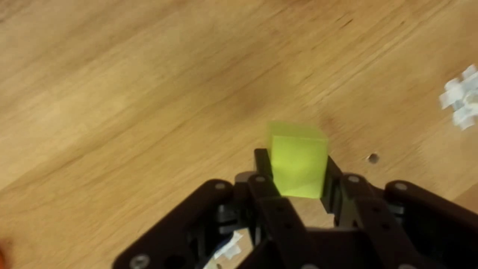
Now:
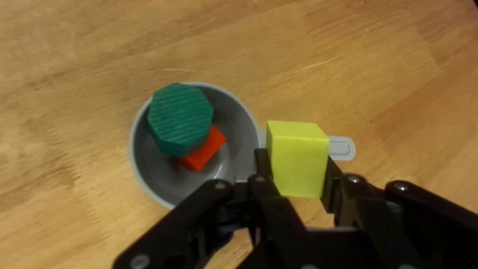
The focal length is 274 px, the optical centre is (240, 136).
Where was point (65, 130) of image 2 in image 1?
out of view
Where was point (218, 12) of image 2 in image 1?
out of view
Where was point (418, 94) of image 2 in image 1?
out of view
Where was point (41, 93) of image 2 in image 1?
out of view
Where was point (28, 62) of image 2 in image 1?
out of view
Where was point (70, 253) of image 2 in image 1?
[169, 11]
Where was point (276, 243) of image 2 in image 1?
on the gripper
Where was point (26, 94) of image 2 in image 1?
out of view
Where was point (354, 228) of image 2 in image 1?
on the gripper
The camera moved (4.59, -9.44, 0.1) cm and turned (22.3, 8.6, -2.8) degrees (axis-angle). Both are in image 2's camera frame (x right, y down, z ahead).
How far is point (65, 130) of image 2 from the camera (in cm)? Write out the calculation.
Match in image 1: out of view, so can't triangulate
Estimated depth ≈ 20.5 cm
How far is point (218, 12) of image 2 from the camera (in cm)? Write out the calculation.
Match in image 1: out of view, so can't triangulate
Estimated depth ≈ 26.6 cm
